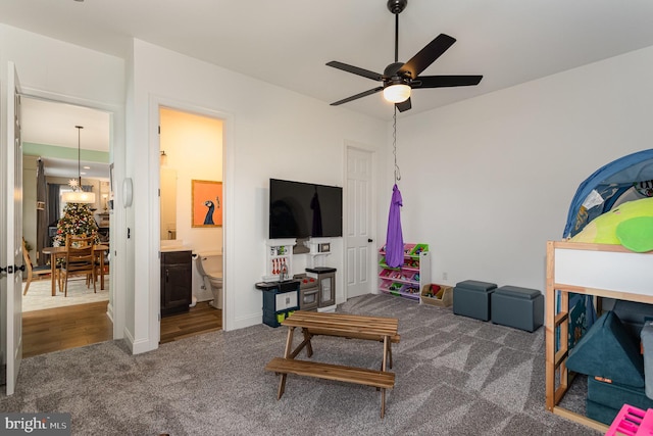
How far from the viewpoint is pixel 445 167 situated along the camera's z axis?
4914 mm

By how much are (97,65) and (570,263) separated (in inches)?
179

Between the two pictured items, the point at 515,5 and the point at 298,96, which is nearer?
the point at 515,5

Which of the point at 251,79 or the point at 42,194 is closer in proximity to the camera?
the point at 251,79

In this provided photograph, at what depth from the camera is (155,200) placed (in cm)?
319

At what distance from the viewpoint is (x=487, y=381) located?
2537 mm

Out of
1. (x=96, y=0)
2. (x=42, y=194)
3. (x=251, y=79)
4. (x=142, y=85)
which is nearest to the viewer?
(x=96, y=0)

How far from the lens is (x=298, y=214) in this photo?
420 cm

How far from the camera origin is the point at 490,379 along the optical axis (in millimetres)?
2568

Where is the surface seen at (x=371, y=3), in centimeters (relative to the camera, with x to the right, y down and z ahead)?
(36, -168, 254)

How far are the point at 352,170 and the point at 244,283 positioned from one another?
8.32 ft

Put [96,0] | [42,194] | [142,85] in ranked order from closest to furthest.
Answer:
[96,0], [142,85], [42,194]

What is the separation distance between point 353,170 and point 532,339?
10.8ft

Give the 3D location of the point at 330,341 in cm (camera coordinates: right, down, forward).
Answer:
(4, 127, 333)

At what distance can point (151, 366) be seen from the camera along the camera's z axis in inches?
110

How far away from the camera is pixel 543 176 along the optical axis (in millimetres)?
3955

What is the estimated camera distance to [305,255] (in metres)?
4.51

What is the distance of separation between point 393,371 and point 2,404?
281cm

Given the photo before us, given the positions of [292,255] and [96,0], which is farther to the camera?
[292,255]

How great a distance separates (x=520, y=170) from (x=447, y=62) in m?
1.71

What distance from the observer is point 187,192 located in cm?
496

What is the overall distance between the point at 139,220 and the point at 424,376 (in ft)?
9.58

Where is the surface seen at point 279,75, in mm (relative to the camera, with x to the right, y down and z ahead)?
(-568, -1710, 3871)
